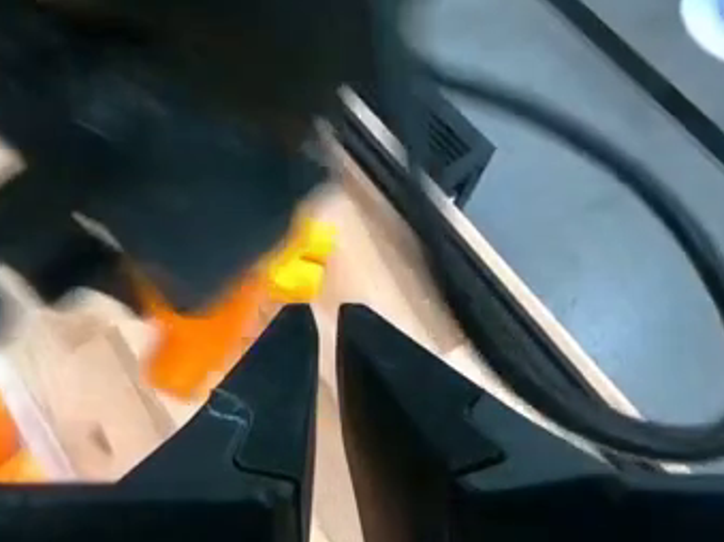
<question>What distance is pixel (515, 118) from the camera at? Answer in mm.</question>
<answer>About 1655 millimeters</answer>
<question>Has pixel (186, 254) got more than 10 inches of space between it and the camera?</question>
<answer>No</answer>
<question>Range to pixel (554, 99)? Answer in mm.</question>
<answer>About 1693 millimeters</answer>
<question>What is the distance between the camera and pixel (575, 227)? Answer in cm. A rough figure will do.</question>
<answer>About 156 centimeters</answer>
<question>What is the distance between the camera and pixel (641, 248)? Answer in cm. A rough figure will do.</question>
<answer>About 156 centimeters</answer>
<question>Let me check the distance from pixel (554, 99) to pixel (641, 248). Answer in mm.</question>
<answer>About 408 millimeters</answer>
